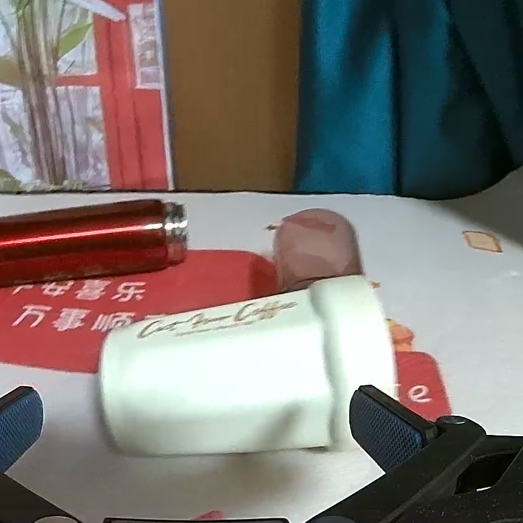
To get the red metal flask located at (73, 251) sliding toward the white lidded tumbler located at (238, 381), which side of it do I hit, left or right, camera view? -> left
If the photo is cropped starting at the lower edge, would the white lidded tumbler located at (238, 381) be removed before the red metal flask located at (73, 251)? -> yes
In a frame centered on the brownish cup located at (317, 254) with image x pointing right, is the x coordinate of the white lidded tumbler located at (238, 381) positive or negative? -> negative
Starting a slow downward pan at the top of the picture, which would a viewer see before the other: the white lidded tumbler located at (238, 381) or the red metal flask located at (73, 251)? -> the red metal flask
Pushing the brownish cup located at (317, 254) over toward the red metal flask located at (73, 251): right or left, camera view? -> left
